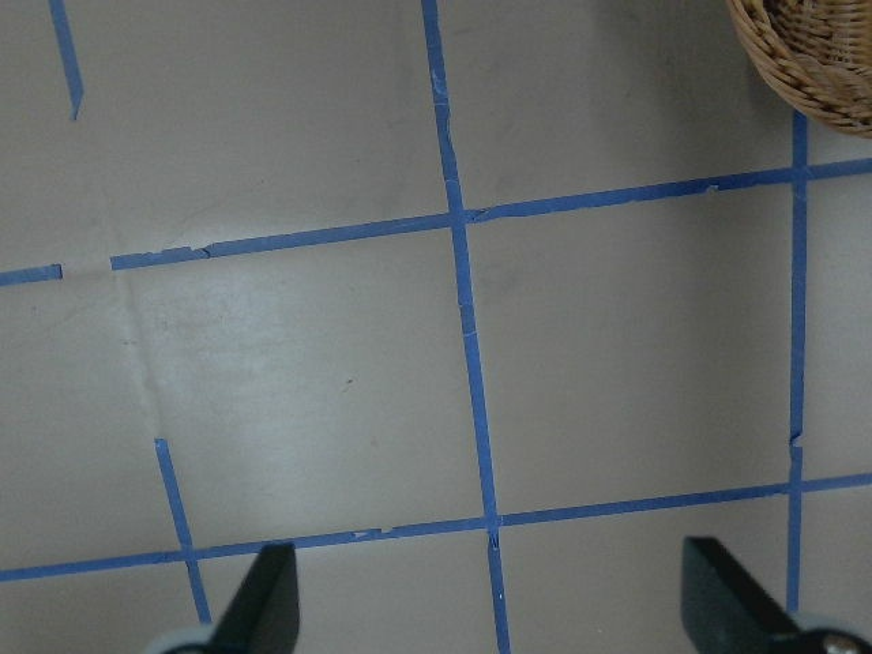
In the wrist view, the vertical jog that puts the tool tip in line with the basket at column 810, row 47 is 20.8 centimeters up.
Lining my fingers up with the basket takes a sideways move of 22.3 centimeters to the right.
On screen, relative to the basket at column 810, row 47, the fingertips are lower.
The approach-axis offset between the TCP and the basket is 26.5 centimeters.
